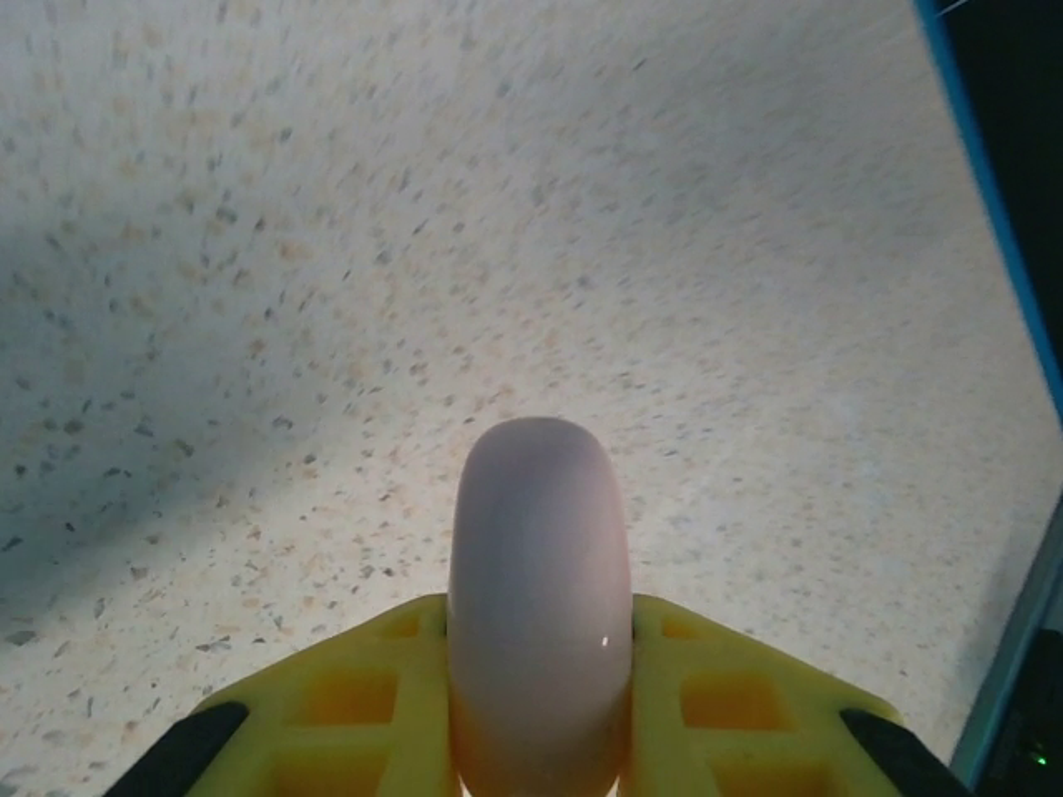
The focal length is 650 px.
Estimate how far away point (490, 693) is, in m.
0.064
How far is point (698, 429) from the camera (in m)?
0.242
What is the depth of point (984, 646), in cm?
35.4
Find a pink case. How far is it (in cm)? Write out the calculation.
Position in the image: (537, 598)
Opposite edges: (447, 606), (631, 606)
Apparent size = 631 - 447 = 184 px
Physical size ≈ 2.0 cm
Depth = focal length * physical size / apparent size = 650 * 2.0 / 184 = 7.1 cm
